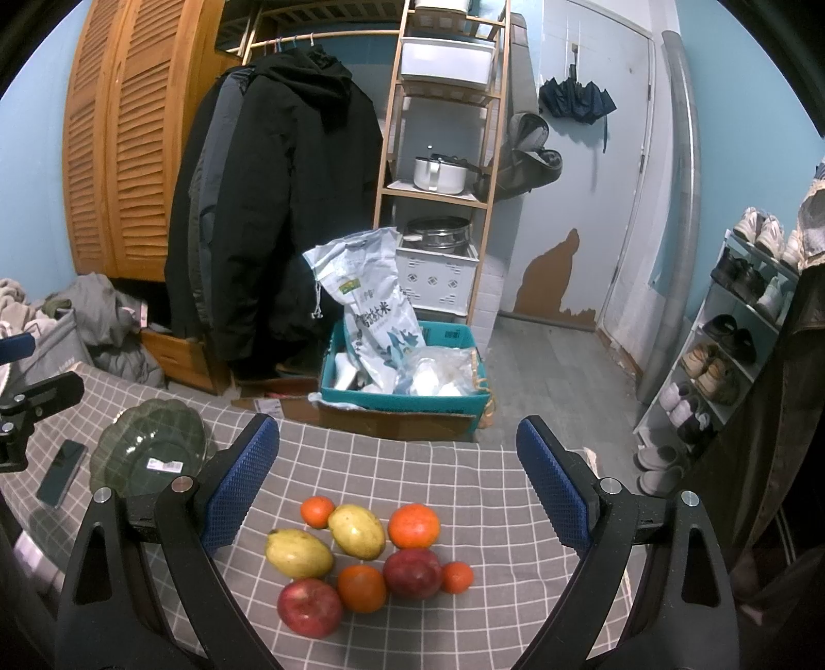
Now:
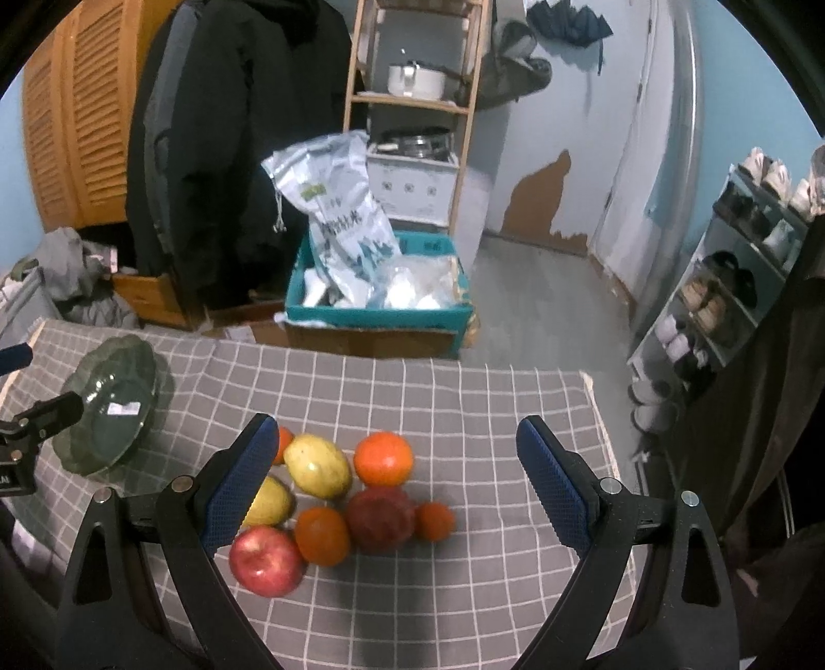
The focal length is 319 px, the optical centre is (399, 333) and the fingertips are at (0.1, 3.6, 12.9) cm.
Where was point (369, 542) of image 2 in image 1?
[405, 593]
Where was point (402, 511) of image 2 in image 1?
[433, 568]
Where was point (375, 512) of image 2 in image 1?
[410, 569]
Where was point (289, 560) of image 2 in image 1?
[335, 606]
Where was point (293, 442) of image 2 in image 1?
[336, 510]
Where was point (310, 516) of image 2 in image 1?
[352, 571]
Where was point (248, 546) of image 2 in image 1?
[298, 594]
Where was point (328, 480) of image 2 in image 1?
[369, 542]
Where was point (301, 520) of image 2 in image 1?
[343, 575]
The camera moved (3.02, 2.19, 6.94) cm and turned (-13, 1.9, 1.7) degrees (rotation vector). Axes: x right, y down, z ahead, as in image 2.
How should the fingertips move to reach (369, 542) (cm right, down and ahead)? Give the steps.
In image 1: (405, 593)
Lens distortion: too large to triangulate
Depth by eye ≈ 24.7 cm
Right of the camera ≈ -2.7 cm
Down from the camera ≈ 19.2 cm
From the fingertips = (right, down, depth) - fingertips = (-2.7, 19.2, 24.7) - (0.1, 3.6, 12.9) = (-2.8, 15.6, 11.8) cm
Between the fingers? no
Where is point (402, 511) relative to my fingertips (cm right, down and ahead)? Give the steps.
In image 1: (433, 568)
Lens distortion: too large to triangulate
Depth by eye ≈ 26.1 cm
Right of the camera ≈ 0.4 cm
Down from the camera ≈ 16.4 cm
From the fingertips = (right, down, depth) - fingertips = (0.4, 16.4, 26.1) - (0.1, 3.6, 12.9) = (0.3, 12.8, 13.2) cm
Between the fingers? no
